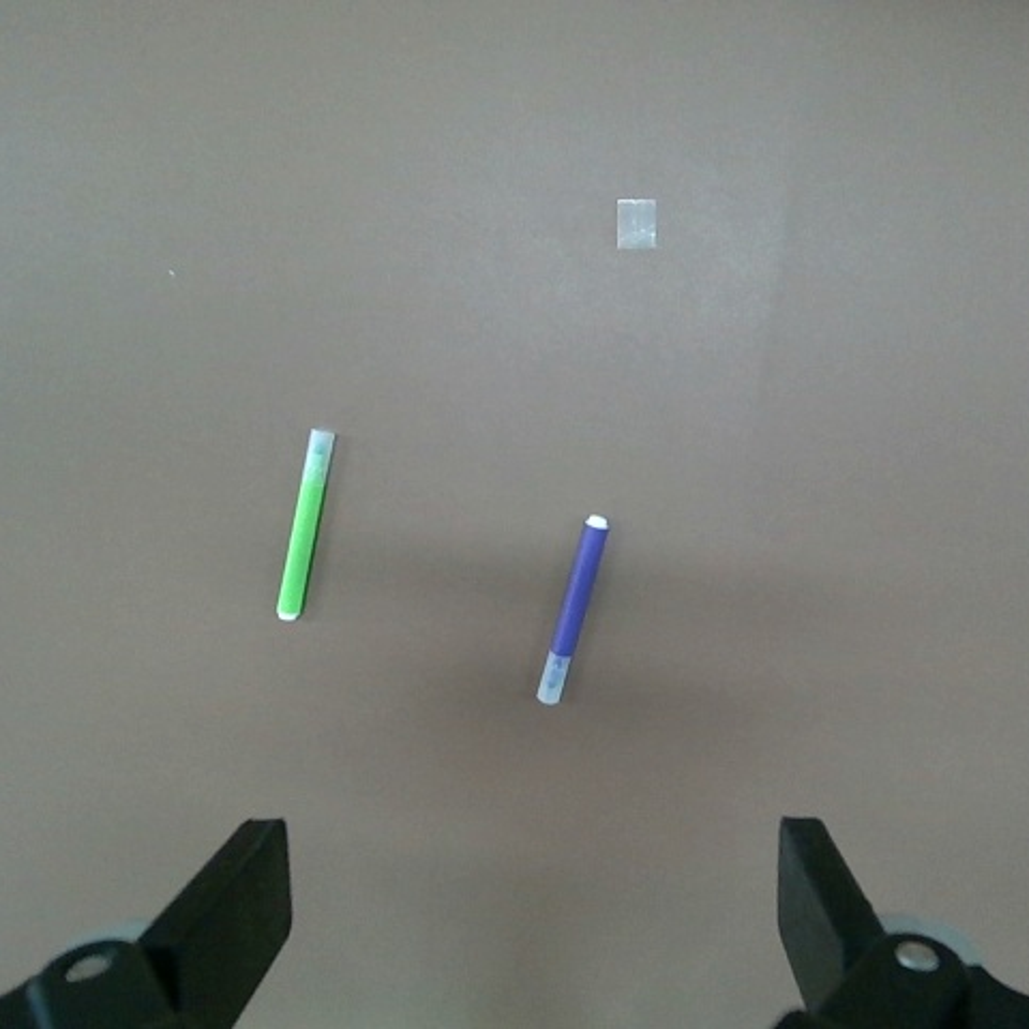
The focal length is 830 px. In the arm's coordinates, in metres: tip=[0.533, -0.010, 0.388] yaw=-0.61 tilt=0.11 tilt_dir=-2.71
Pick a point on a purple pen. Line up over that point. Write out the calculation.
Purple pen: at (597, 530)
Where the gripper would land: (606, 507)
Gap right in the picture ≈ -0.006 m
Gap up in the picture ≈ -0.014 m
Picture right, in the arm's axes = (cos(yaw), sin(yaw)) = (cos(-0.61), sin(-0.61)) = (0.820, -0.573)
Picture up, in the arm's axes = (-sin(yaw), cos(yaw)) = (0.573, 0.820)
Move = gap right × picture right + gap up × picture up = -0.006 × (0.820, -0.573) + (-0.014) × (0.573, 0.820) = (-0.013, -0.008) m
New position = tip + move = (0.533, -0.010) + (-0.013, -0.008) = (0.520, -0.018) m
Length of the move = √((-0.013)² + (-0.008)²) = 0.015 m
Lined up already (within 0.02 m)? 0.015 < 0.02, so yes
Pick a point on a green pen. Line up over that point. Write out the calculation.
Green pen: at (320, 440)
Where the gripper would land: (606, 507)
Gap right in the picture ≈ -0.187 m
Gap up in the picture ≈ 0.048 m
Picture right, in the arm's axes = (cos(yaw), sin(yaw)) = (cos(-0.61), sin(-0.61)) = (0.820, -0.573)
Picture up, in the arm's axes = (-sin(yaw), cos(yaw)) = (0.573, 0.820)
Move = gap right × picture right + gap up × picture up = -0.187 × (0.820, -0.573) + 0.048 × (0.573, 0.820) = (-0.126, 0.147) m
New position = tip + move = (0.533, -0.010) + (-0.126, 0.147) = (0.407, 0.137) m
Length of the move = √((-0.126)² + 0.147²) = 0.194 m
Lined up already (within 0.02 m)? 0.194 ≥ 0.02, so no
